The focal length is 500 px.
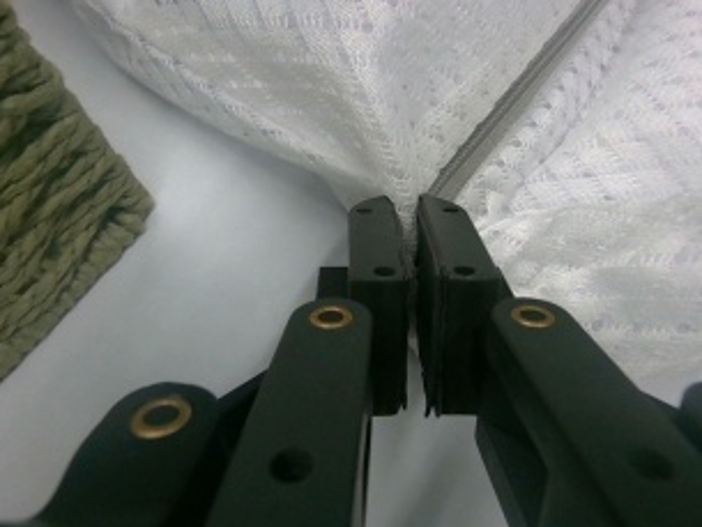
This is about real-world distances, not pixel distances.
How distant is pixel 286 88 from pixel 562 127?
0.069 m

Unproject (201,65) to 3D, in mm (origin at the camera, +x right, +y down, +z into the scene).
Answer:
(-35, -46, 119)

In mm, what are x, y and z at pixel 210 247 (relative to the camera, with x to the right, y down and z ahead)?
(-33, -4, 120)

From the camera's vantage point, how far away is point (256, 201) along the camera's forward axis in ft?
0.409

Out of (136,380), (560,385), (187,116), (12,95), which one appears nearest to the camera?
(560,385)

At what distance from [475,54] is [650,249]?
0.066 metres

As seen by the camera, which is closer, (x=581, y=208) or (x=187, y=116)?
(x=581, y=208)

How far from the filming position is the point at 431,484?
95 mm

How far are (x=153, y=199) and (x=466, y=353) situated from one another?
8.7 centimetres

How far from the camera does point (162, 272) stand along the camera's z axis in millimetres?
118

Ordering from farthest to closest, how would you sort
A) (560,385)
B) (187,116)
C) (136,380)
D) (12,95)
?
(187,116) > (136,380) > (12,95) > (560,385)

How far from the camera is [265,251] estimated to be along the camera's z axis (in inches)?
4.68

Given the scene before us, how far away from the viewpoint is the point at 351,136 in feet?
0.357

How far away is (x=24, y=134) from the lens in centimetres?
8.9

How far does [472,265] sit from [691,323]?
0.190ft

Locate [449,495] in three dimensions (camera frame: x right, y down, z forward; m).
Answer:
(0.019, 0.044, 0.094)

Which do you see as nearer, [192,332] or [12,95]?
[12,95]

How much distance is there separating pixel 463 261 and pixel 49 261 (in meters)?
0.086

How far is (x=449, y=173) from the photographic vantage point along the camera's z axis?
0.114 m

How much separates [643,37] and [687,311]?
3.29 inches

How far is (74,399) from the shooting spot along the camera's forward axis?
0.353 feet

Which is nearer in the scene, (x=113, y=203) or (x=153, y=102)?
(x=113, y=203)

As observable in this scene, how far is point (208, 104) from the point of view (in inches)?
4.67
